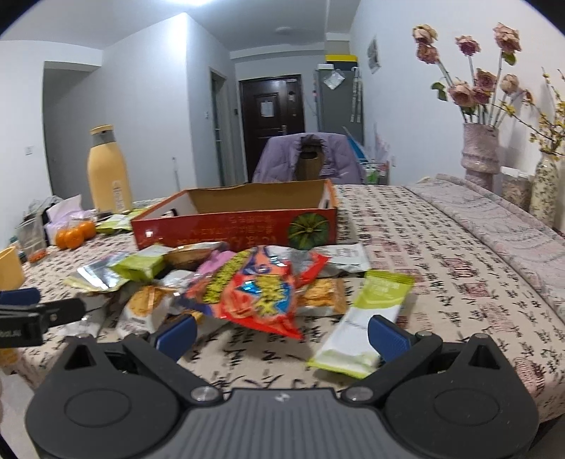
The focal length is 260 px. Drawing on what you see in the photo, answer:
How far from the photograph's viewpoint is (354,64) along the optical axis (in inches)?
98.83

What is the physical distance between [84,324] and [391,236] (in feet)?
1.490

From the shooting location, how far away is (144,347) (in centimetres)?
7.4

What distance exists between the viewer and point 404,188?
30.09 inches

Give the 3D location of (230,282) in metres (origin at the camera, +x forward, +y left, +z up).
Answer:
(0.219, 0.045, -0.024)

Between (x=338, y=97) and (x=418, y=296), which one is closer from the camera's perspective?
(x=418, y=296)

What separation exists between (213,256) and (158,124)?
9.863 feet

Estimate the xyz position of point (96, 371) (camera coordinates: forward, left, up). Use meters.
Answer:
(0.054, 0.051, -0.032)

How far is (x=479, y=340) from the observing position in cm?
6.9

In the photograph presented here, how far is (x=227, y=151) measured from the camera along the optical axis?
3868 millimetres

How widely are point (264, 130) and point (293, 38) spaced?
73.03 inches

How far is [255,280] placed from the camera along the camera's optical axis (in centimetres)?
23.0

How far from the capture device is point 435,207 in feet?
1.820

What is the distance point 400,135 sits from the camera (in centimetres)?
161.3

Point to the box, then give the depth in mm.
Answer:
[240,226], 353 mm

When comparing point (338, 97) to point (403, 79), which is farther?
point (338, 97)

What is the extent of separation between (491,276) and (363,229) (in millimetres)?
237

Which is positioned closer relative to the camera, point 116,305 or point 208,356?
point 208,356
